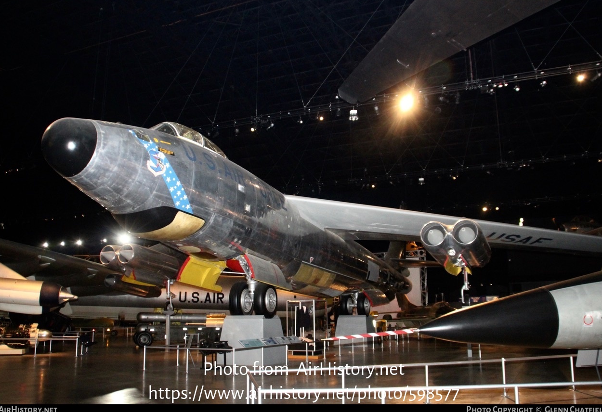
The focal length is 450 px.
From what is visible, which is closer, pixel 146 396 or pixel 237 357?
pixel 146 396

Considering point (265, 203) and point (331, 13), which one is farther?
point (331, 13)

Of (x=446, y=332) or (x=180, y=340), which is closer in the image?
(x=446, y=332)

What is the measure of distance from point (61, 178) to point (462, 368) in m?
22.5

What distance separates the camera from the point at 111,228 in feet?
97.4

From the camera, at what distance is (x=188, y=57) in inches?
591

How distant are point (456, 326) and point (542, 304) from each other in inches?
37.1

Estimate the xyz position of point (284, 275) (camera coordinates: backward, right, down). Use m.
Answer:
(-10.17, -0.36, 1.55)

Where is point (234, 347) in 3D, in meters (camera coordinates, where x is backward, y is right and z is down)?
(-9.67, -1.42, 3.01)

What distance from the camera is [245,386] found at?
25.1ft

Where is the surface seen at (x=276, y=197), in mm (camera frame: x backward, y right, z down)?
(-9644, -527, -179)

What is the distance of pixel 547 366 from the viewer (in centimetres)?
977

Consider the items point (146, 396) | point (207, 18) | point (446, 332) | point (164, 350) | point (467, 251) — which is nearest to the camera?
point (446, 332)

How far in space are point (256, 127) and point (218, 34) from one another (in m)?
4.29

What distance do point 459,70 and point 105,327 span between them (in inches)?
798

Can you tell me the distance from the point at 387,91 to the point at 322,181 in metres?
8.76

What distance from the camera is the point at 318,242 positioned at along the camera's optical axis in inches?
424

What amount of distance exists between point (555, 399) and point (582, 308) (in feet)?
6.14

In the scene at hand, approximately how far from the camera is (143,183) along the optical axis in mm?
6733

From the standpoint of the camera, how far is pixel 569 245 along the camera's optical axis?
1098cm

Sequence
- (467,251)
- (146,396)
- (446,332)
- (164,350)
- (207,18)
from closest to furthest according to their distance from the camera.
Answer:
(446,332)
(146,396)
(467,251)
(207,18)
(164,350)

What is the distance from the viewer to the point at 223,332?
1022cm

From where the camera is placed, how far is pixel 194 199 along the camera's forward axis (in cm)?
742
